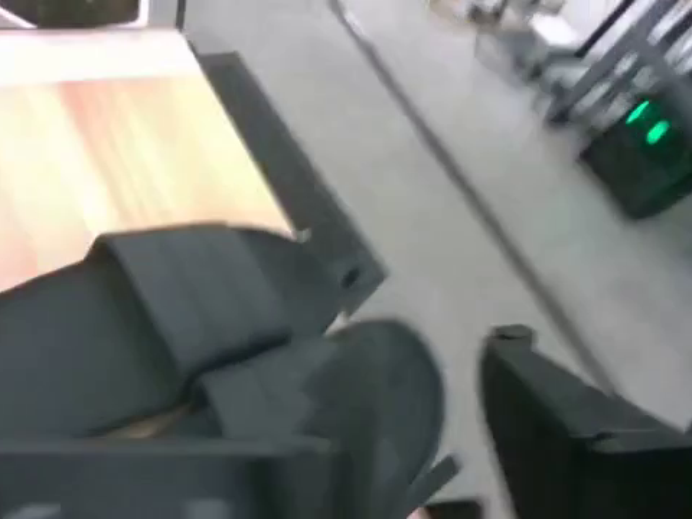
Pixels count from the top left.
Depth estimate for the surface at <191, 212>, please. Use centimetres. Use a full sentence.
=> The surface at <191, 212> is at a depth of 32.0 centimetres.
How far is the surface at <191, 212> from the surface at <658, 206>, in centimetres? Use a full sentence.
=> The real-world distance between the surface at <191, 212> and the surface at <658, 206> is approximately 258.5 centimetres.
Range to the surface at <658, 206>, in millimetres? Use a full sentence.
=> The surface at <658, 206> has a depth from the camera of 2258 millimetres.
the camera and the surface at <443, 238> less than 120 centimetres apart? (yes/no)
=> no
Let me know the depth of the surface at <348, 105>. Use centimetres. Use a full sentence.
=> The camera sees the surface at <348, 105> at a depth of 197.3 centimetres.
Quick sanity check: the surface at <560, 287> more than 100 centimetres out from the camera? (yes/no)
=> yes
